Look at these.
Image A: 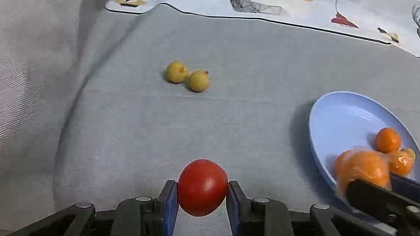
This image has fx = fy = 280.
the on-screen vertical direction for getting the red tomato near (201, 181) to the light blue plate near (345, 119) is up
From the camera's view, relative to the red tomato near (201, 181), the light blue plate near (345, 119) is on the right.
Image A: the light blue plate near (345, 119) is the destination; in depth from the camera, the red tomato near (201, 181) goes farther
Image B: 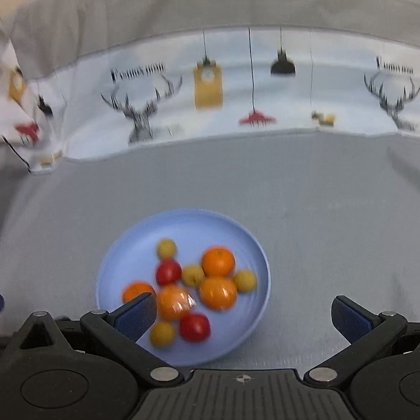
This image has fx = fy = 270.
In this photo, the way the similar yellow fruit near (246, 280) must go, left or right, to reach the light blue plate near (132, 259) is left.
